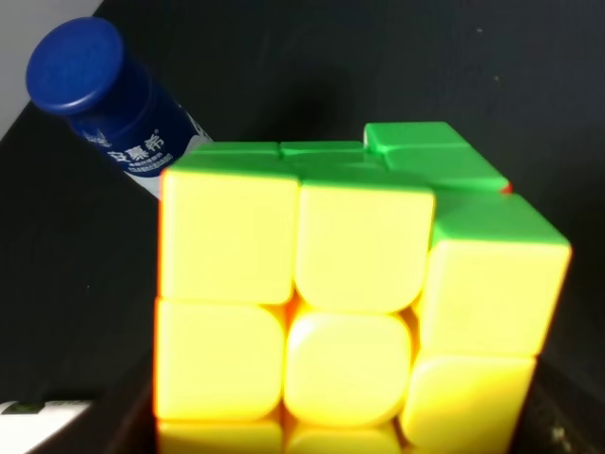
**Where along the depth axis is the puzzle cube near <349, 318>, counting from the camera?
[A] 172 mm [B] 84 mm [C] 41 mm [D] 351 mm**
B

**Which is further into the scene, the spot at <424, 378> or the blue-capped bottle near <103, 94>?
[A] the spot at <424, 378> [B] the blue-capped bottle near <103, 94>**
B

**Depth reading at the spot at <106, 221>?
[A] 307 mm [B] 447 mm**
B

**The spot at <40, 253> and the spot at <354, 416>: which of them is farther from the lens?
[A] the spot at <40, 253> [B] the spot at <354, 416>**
A

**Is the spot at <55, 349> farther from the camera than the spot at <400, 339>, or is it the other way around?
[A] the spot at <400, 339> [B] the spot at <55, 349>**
B

